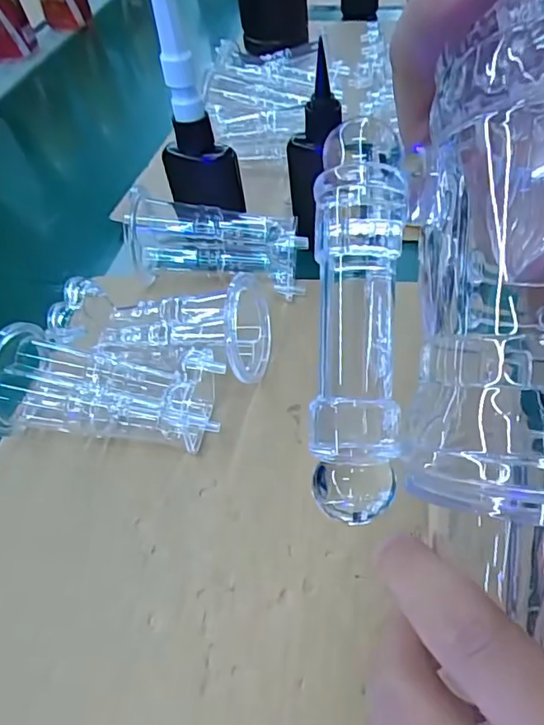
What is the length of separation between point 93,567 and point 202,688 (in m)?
0.091

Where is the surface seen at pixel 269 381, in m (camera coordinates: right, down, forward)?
(-0.001, 0.014, 0.357)

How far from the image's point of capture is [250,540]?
0.281 m

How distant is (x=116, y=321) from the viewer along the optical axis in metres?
0.384

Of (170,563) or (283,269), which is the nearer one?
(170,563)

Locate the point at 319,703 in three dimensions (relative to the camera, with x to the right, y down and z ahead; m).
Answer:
(0.021, 0.157, 0.222)

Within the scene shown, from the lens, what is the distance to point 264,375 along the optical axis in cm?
35.8

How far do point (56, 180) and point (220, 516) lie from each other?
0.830 metres

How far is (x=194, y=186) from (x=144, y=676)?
12.95 inches

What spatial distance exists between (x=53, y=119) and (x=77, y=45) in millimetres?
137

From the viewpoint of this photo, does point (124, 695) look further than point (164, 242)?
No

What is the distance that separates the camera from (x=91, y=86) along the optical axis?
1.014 meters

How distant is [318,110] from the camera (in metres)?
0.380

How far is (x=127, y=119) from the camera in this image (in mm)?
1124

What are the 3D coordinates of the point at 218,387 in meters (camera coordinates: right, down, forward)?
(-0.035, 0.019, 0.357)

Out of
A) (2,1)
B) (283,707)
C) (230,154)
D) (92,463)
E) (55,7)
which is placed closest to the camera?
(283,707)

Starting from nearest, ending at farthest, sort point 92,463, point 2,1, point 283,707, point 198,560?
1. point 283,707
2. point 198,560
3. point 92,463
4. point 2,1

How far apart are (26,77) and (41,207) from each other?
17.5 centimetres

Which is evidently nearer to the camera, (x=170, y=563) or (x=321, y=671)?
(x=321, y=671)

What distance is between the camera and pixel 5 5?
83.8cm

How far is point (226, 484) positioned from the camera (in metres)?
0.311

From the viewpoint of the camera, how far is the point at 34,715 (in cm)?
23.6

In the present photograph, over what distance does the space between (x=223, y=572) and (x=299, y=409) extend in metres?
0.117
